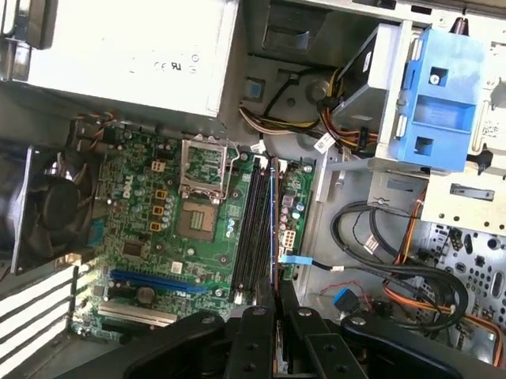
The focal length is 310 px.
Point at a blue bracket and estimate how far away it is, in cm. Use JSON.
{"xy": [438, 95], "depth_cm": 19.0}
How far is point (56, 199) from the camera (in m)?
0.249
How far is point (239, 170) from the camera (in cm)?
35.0
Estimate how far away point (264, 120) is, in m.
0.341
